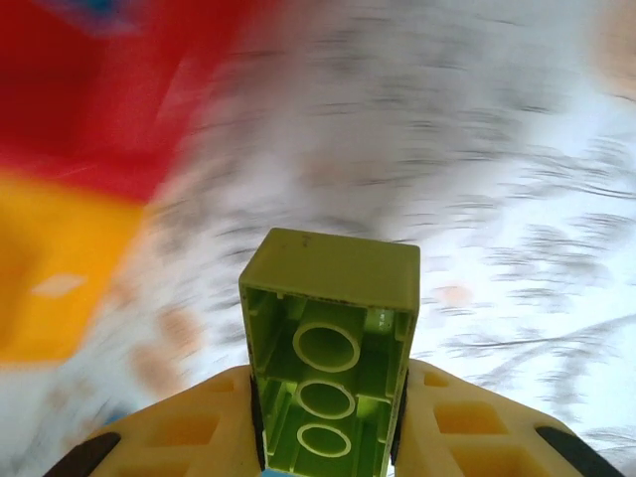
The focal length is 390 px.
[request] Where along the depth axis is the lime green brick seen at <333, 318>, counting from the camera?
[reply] 0.070 metres
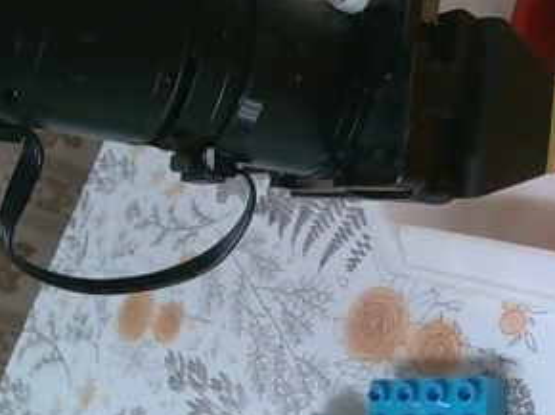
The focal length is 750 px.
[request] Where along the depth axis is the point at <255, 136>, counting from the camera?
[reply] 0.222 metres
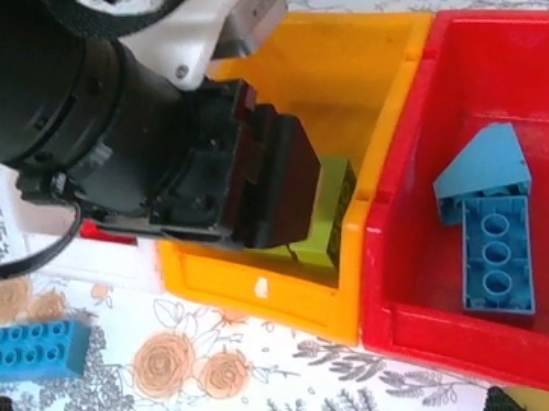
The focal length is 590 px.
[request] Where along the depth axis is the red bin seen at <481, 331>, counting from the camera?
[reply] 0.263 metres
